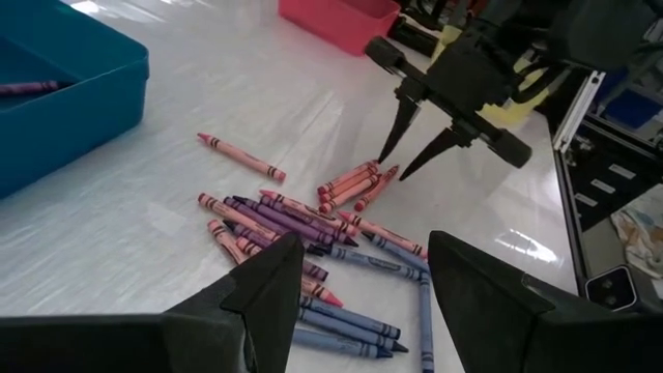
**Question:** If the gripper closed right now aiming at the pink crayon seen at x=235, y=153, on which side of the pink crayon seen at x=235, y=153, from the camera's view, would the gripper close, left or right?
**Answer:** right

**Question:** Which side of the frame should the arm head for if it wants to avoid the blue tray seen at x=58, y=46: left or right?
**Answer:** right

